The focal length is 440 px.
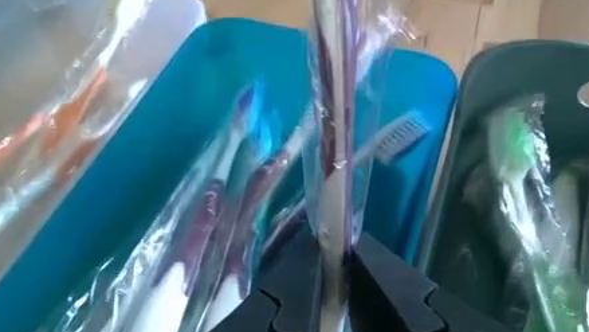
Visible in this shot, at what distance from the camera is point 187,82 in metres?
0.209

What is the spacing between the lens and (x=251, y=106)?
216mm

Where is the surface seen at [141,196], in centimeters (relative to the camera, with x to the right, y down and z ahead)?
(-6.8, 1.4, 19.1)

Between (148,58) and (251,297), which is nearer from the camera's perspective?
(251,297)

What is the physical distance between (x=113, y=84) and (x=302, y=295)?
0.188 meters

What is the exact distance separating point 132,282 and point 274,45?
129mm

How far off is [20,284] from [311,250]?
116 mm

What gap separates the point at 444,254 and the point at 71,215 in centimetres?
14.6

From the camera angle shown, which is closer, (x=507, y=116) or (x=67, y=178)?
(x=507, y=116)

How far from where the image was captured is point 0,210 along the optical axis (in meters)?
0.175

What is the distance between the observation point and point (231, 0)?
335mm

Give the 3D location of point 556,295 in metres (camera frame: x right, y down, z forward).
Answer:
(0.079, 0.039, 0.129)

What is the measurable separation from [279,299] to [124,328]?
84mm

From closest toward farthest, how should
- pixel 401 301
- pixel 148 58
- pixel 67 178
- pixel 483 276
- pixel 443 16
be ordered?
pixel 401 301 < pixel 483 276 < pixel 67 178 < pixel 148 58 < pixel 443 16

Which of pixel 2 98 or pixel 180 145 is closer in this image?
pixel 180 145

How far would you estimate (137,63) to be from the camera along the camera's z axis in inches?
8.75

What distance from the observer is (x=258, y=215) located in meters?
0.182

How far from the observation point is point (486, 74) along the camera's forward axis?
17.4 centimetres

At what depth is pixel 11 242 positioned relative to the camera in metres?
0.169

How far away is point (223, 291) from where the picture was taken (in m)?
0.153

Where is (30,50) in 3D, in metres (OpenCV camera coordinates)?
(-0.158, -0.069, 0.256)

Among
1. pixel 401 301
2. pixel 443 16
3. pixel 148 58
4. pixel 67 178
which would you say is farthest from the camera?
pixel 443 16

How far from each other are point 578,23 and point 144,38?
11.12 inches
